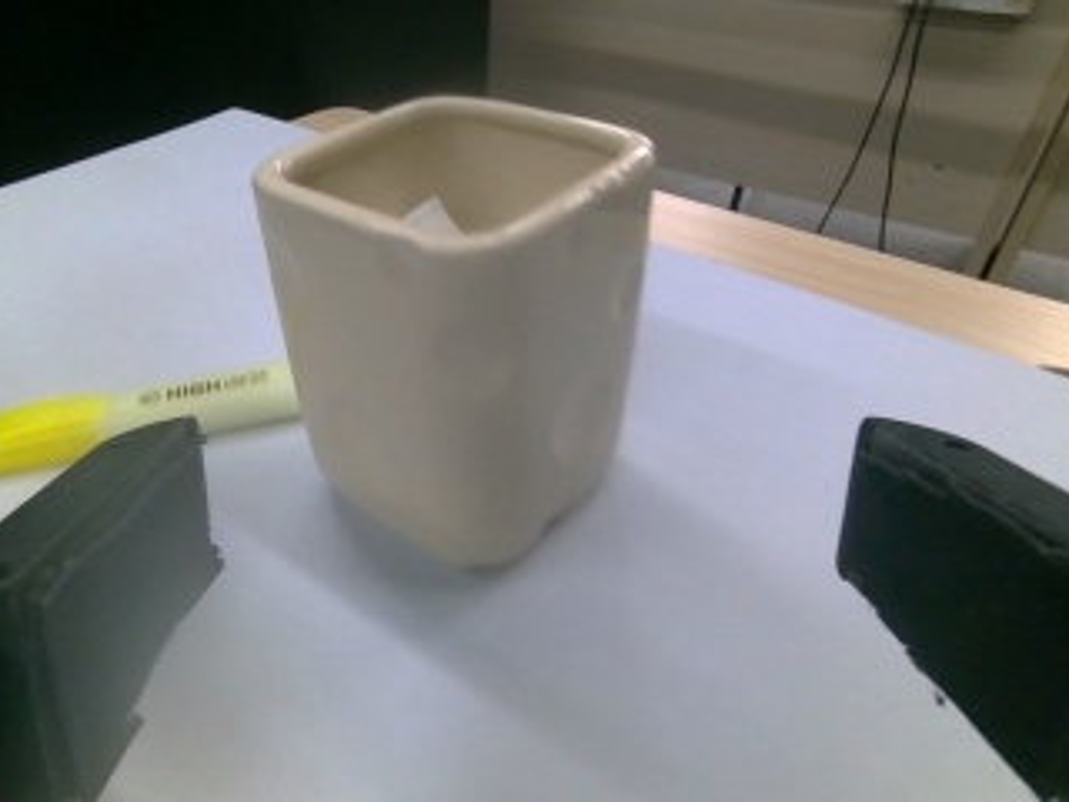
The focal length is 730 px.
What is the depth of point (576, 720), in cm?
17.6
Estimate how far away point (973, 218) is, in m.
1.231
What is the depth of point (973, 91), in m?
1.126
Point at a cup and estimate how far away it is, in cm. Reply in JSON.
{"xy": [466, 319], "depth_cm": 15.0}
